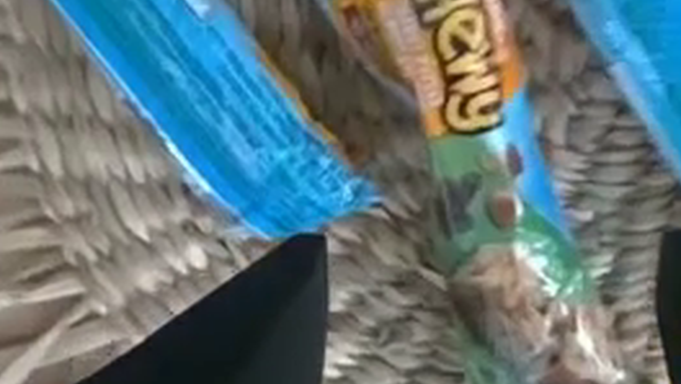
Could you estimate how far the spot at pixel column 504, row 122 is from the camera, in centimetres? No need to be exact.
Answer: 15 cm.
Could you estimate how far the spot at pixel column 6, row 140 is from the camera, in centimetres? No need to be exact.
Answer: 19 cm.
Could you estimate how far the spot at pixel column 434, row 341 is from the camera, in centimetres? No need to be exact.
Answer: 20 cm.
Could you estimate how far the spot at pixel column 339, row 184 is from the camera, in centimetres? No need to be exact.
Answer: 16 cm.
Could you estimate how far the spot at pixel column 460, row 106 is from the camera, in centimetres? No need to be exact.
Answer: 15 cm.
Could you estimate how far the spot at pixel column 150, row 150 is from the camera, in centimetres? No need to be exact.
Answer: 19 cm.
